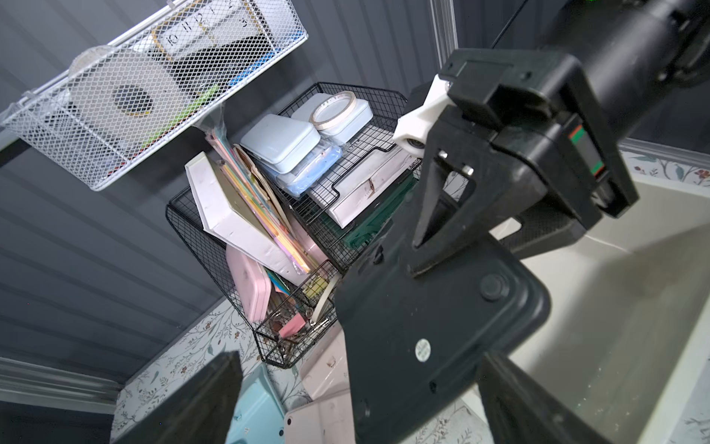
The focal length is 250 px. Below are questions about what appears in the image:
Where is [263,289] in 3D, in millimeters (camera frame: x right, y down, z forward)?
(-156, 107, 427)

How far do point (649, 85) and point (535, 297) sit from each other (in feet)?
0.301

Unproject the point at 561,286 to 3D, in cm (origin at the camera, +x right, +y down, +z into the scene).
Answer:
(29.8, 8.7, 36.2)

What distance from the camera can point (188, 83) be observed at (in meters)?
0.363

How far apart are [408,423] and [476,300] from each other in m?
0.060

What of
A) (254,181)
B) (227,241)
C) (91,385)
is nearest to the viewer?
(227,241)

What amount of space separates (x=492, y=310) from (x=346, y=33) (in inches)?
24.82

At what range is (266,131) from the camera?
465 mm

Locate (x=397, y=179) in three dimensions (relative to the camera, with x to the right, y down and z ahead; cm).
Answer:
(7.7, -7.2, 45.4)

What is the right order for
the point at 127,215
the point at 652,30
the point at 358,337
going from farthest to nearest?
the point at 127,215 → the point at 358,337 → the point at 652,30

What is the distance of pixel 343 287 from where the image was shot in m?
0.194

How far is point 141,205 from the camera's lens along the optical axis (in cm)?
50.4

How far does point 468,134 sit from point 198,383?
13.7cm

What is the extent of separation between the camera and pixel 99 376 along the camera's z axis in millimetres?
611

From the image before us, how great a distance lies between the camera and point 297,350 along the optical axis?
47.8 cm

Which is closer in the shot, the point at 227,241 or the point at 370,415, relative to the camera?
the point at 370,415

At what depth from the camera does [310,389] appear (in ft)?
1.308

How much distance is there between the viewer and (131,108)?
0.346 m

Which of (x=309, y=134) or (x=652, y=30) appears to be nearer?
(x=652, y=30)

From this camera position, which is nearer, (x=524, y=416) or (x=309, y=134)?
(x=524, y=416)

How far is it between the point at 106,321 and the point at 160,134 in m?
0.470

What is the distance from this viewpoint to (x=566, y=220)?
0.377ft

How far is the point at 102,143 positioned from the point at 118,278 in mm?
333
